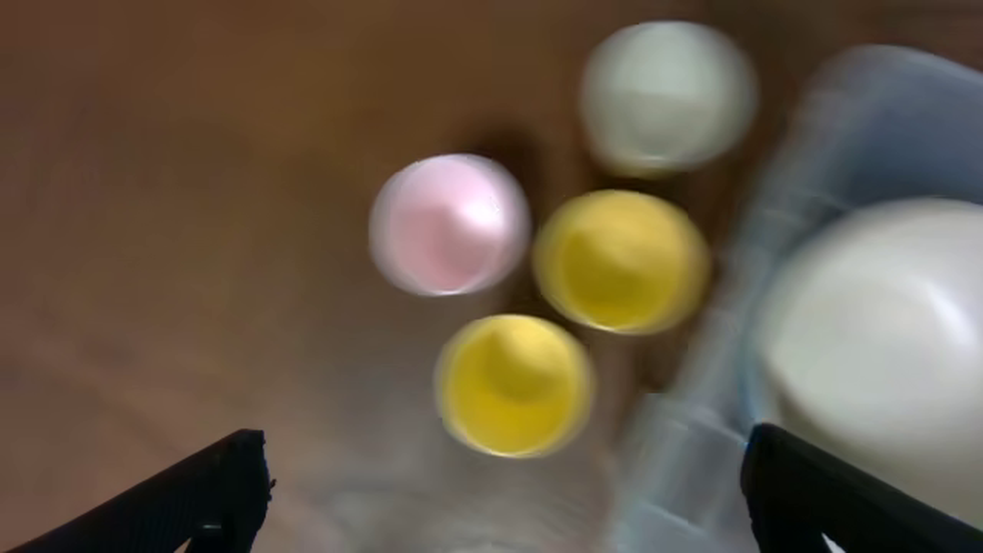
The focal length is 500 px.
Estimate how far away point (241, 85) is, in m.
0.386
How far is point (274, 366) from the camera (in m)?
0.368
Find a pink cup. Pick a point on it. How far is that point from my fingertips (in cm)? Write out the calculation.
Where the fingertips would meet: at (490, 454), depth ≈ 9.5 cm
Pink cup: at (449, 231), depth ≈ 29.6 cm
Forward = object depth - fingertip depth = 29.6 - 9.5 = 20.1 cm
Right of the fingertips ≈ -2.6 cm
Down from the fingertips ≈ -6.1 cm
Total distance = √(forward² + right² + down²) = √(20.1² + (-2.6)² + (-6.1)²) = 21.2 cm
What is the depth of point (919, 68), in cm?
34.1
